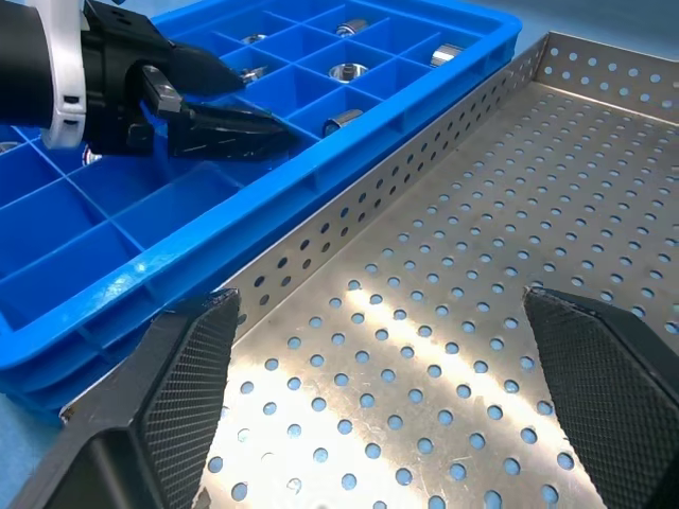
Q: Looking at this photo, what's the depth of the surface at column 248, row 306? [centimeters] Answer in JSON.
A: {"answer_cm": 20.8}
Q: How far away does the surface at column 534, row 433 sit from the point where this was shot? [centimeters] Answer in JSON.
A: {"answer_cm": 18.4}
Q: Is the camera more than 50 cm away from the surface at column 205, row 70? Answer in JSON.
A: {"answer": false}
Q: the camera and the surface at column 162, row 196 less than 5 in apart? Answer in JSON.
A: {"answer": false}
